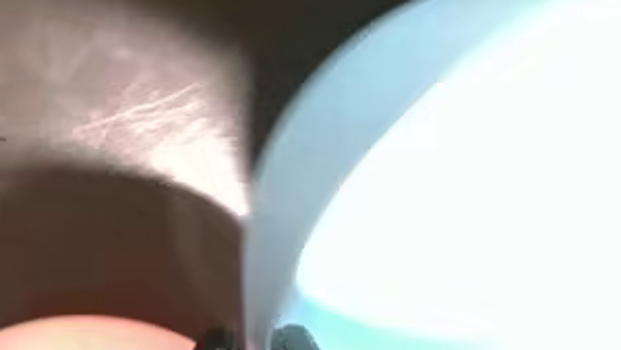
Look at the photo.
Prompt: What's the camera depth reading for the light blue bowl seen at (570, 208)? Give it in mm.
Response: Approximately 151 mm.

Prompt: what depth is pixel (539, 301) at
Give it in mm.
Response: Approximately 160 mm.

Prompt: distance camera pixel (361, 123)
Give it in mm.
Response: Approximately 136 mm.

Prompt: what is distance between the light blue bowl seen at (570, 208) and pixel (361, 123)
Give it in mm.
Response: Approximately 51 mm.

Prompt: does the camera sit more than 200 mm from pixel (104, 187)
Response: No.

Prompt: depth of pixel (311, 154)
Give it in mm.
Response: Approximately 140 mm.

